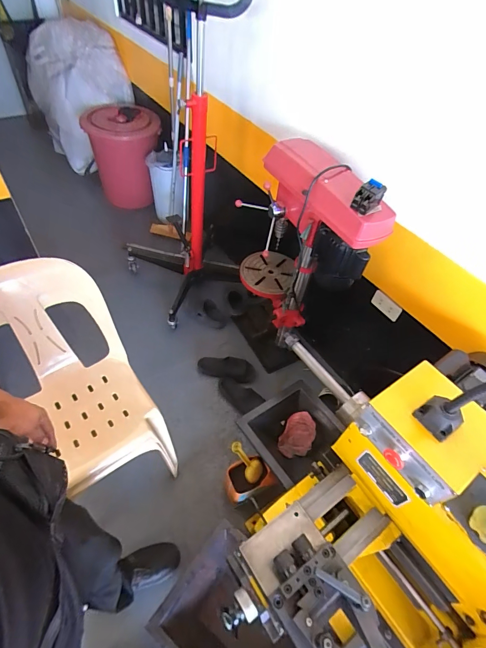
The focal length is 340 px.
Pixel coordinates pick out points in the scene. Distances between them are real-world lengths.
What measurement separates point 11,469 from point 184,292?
1451 mm

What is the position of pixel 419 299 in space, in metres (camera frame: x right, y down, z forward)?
(0.593, -0.082, 1.159)

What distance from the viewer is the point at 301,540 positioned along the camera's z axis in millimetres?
635

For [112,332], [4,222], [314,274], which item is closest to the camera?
[112,332]

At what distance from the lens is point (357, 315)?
1.354m

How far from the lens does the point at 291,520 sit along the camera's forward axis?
0.683 meters

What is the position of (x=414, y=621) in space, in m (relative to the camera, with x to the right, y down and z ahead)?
(0.396, 0.689, 0.796)

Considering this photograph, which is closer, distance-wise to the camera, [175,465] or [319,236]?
[319,236]

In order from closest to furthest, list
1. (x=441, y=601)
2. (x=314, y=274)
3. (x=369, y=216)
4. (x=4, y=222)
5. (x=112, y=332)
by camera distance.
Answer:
(x=441, y=601)
(x=369, y=216)
(x=112, y=332)
(x=314, y=274)
(x=4, y=222)

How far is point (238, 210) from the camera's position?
1.958 meters

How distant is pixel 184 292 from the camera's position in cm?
183.2

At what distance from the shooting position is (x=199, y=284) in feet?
5.948

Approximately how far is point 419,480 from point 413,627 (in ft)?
1.467

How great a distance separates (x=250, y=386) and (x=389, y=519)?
0.895 meters

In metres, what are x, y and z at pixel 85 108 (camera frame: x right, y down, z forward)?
(-0.994, -1.361, 2.171)

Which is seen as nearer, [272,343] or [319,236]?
[319,236]

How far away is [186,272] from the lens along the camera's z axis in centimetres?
184.6

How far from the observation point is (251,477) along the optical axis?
118.5 centimetres

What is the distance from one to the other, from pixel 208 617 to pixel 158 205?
2.167m

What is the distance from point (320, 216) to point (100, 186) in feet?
6.584

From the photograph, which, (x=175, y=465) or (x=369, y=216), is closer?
(x=369, y=216)

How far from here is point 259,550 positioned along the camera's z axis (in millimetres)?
657

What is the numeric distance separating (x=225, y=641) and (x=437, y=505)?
34.28 inches
